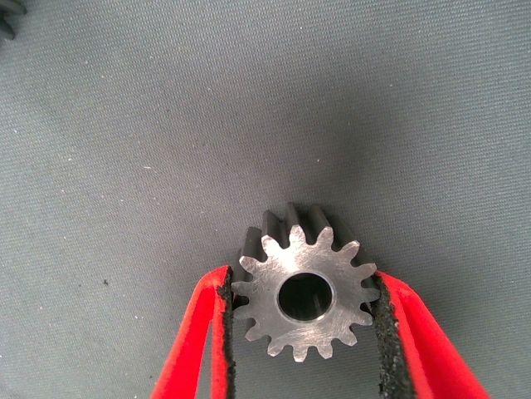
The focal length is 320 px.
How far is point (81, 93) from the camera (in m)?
0.099
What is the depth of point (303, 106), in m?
0.101
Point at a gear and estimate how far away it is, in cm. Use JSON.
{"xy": [304, 293], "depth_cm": 9.6}
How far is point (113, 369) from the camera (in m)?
0.122
